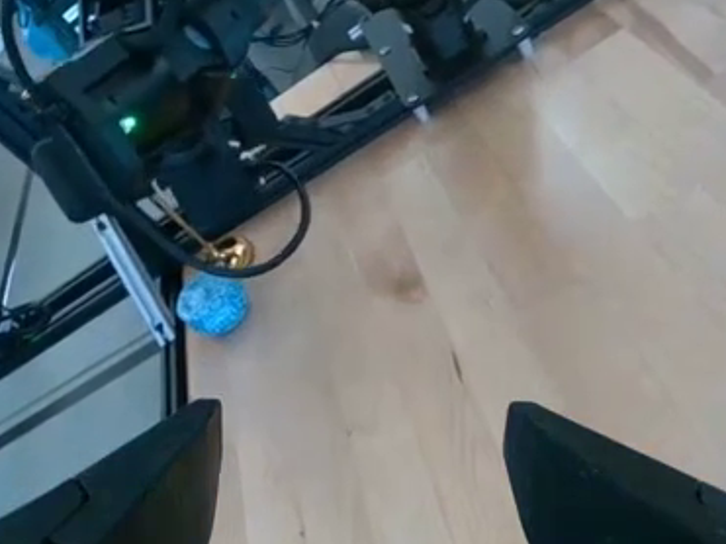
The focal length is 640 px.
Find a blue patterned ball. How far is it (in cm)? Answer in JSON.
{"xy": [210, 306], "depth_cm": 58.1}
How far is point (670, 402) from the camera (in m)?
0.35
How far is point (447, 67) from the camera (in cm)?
58.7
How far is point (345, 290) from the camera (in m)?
0.54
